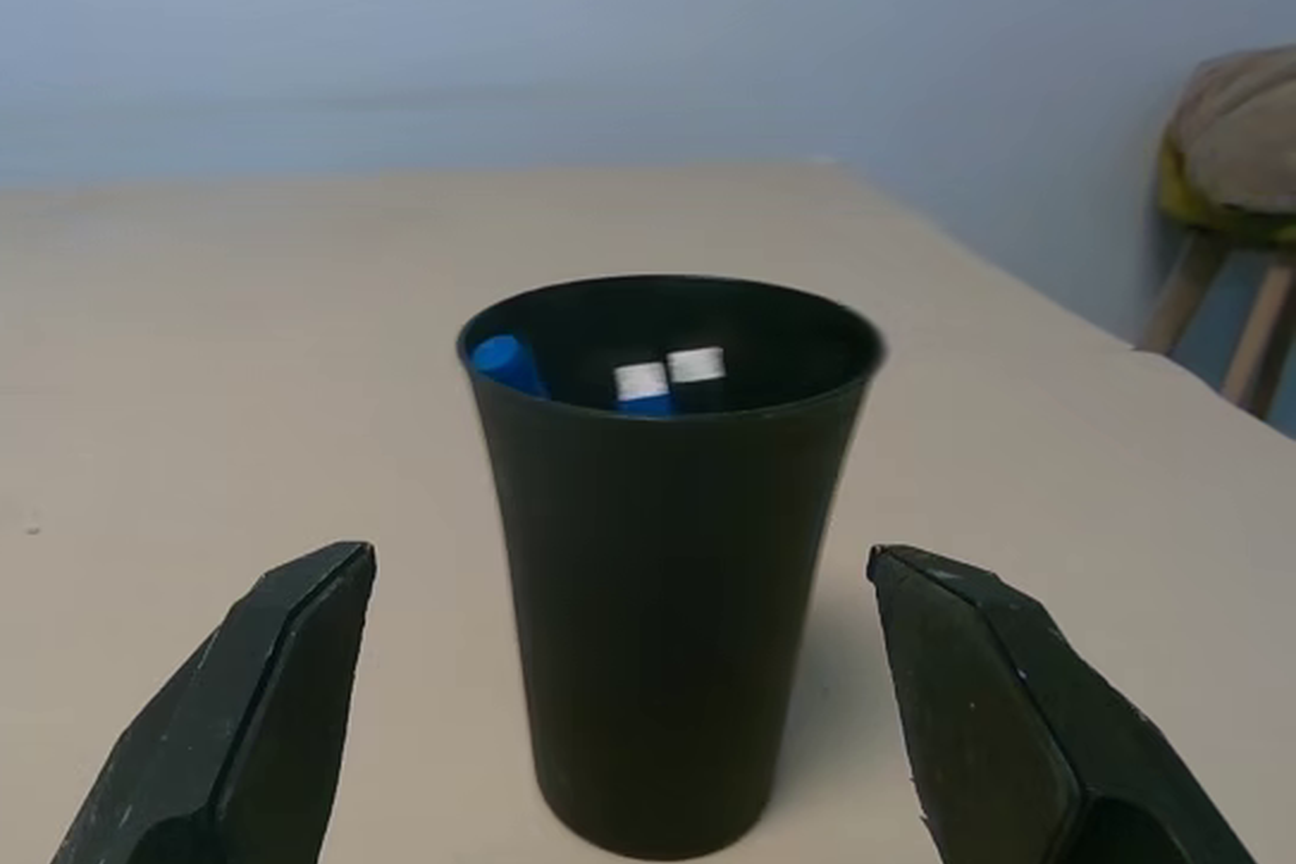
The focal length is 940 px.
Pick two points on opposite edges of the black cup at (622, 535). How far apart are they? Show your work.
Physical size ≈ 12.6 cm
Opposite edges: (552, 810), (688, 278)
Apparent size = sqrt((688 - 552)^2 + (810 - 278)^2) = 549 px
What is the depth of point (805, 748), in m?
0.234
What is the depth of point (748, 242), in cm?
69.1
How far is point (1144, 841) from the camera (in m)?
0.073
